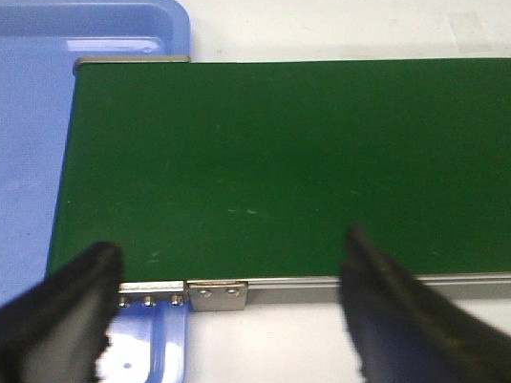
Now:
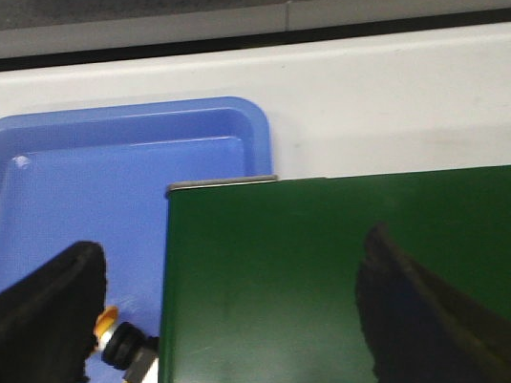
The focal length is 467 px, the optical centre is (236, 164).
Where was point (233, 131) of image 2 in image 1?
[154, 31]
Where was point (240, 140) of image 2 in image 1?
[161, 41]
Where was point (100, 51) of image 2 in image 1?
out of view
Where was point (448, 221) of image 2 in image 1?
[348, 105]
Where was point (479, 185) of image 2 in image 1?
[380, 76]
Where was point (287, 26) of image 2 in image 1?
out of view
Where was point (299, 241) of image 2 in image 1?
[205, 117]
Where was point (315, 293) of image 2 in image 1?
[216, 163]
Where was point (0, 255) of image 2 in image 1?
out of view
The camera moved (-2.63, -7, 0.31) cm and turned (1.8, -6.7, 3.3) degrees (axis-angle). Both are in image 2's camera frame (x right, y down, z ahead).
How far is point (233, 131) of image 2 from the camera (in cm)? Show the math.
Match in image 1: (154, 31)
Lens distortion: small
With the camera's turn undone = (154, 31) rotated by (-1.8, 6.7, -3.3) degrees = (203, 52)
Parallax in y = 52 - 131 = -79 px
Pixels from centre = 52 - 164 = -112 px
Depth = (focal length · move down - pixels from centre · move ahead) / parallax = (467 · (-7) - (-112) · 0.31) / (-79) = (-3269 - (-34.72)) / (-79) = -3234.28 / (-79) = 40.9 cm
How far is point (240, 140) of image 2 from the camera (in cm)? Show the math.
Match in image 1: (161, 41)
Lens distortion: small
With the camera's turn undone = (161, 41) rotated by (-1.8, 6.7, -3.3) degrees = (210, 61)
Parallax in y = 61 - 140 = -79 px
Pixels from centre = 61 - 164 = -103 px
Depth = (focal length · move down - pixels from centre · move ahead) / parallax = (467 · (-7) - (-103) · 0.31) / (-79) = (-3269 - (-31.93)) / (-79) = -3237.07 / (-79) = 41.0 cm
